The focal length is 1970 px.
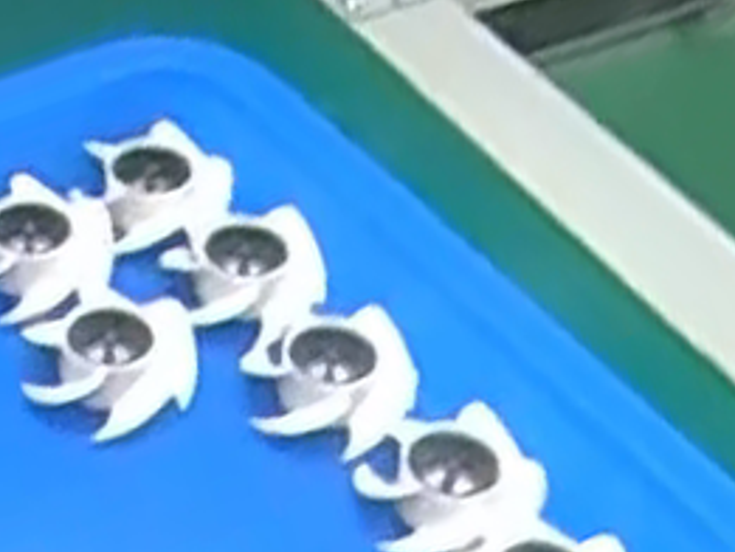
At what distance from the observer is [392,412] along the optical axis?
0.505 metres

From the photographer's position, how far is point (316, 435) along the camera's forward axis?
19.97 inches

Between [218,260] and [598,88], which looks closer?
[218,260]

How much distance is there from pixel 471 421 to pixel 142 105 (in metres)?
0.144

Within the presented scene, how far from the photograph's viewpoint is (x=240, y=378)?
520 millimetres

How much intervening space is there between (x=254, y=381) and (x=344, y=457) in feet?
0.107

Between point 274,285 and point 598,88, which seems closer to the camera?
point 274,285

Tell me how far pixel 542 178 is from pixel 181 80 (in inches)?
5.48

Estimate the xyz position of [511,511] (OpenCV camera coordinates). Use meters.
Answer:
(0.035, 0.058, 0.488)

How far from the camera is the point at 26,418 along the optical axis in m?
0.505

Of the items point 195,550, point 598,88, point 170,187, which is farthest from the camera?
point 598,88

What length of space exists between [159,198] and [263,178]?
0.115 feet

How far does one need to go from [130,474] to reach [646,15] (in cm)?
36.1

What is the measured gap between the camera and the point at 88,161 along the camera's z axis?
568 millimetres

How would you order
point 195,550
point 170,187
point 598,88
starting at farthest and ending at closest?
point 598,88
point 170,187
point 195,550

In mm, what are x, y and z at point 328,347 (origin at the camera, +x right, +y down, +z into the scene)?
(-10, 19, 515)

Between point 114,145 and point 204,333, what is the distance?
70 millimetres

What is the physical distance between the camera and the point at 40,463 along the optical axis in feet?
1.671

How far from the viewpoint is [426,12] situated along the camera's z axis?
0.670 meters

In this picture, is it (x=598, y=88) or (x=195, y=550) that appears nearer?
(x=195, y=550)

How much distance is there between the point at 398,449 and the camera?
1.619 ft

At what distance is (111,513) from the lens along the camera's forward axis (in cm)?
50.9

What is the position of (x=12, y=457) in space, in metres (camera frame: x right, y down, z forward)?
(-0.092, 0.047, 0.506)
